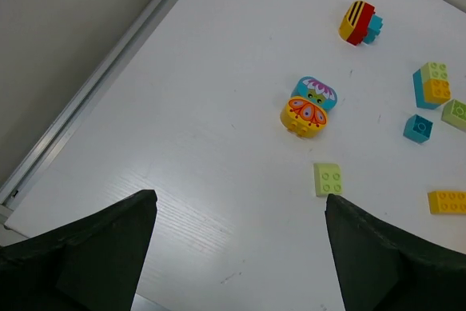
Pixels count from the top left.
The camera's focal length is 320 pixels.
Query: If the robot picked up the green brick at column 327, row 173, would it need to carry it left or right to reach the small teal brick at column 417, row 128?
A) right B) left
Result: A) right
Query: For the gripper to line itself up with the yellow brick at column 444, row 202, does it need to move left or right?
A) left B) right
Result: B) right
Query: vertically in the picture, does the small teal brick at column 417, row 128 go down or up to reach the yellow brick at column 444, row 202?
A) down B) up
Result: A) down
